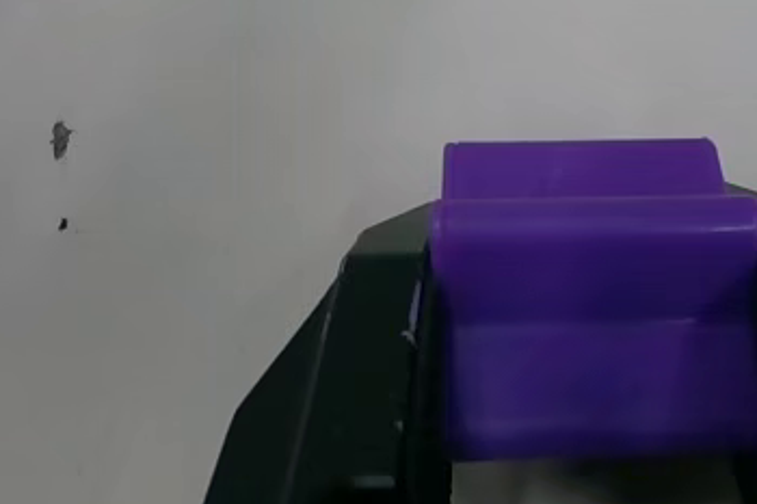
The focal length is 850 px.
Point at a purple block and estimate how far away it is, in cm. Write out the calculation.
Pixel: (598, 319)
Opposite edges: (597, 142), (604, 456)
Size in the image = √((604 − 597)² + (456 − 142)²) = 314 px
Real size ≈ 3.1 cm
Depth = focal length × real size ÷ size in the image = 850 × 3.1 ÷ 314 = 8.4 cm
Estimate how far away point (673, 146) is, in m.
0.09
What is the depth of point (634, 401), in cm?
7.5
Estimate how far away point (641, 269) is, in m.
0.08
